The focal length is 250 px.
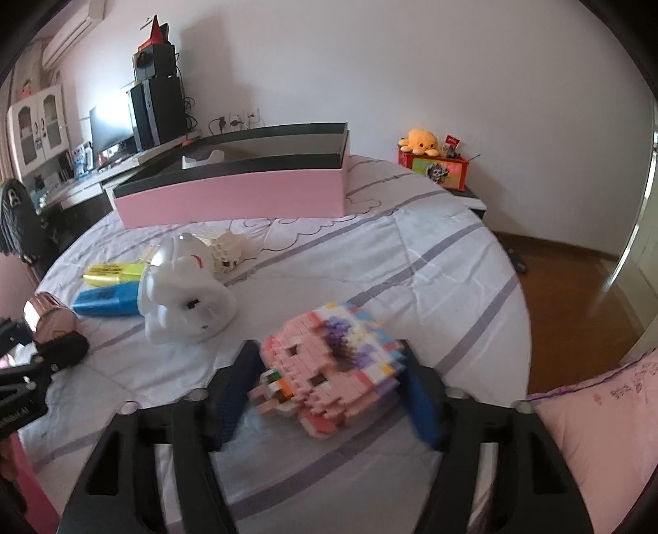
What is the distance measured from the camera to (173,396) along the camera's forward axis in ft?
0.322

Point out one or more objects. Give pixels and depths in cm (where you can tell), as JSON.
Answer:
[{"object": "orange plush toy", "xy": [420, 141], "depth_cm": 95.3}, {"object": "pink pillow", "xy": [596, 431]}]

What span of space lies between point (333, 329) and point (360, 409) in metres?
0.033

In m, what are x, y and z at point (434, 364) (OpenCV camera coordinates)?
(0.052, 0.039, 0.107)

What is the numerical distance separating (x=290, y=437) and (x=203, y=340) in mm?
72

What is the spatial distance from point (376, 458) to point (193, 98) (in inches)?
63.55

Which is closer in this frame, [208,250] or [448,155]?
[208,250]

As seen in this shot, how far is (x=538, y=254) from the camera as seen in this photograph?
4.337ft

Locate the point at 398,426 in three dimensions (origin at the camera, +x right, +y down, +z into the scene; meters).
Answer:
(0.030, 0.058, 0.086)

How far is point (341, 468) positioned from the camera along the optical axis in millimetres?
75

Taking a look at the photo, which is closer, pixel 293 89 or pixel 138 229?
pixel 138 229

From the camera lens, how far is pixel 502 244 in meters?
1.381

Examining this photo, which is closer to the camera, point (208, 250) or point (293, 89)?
point (208, 250)

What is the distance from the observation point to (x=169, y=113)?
88.4cm

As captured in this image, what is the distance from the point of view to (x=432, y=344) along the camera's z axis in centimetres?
11.5

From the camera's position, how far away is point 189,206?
224 mm

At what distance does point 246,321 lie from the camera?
0.440ft

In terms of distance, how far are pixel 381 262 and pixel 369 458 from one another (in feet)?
0.392
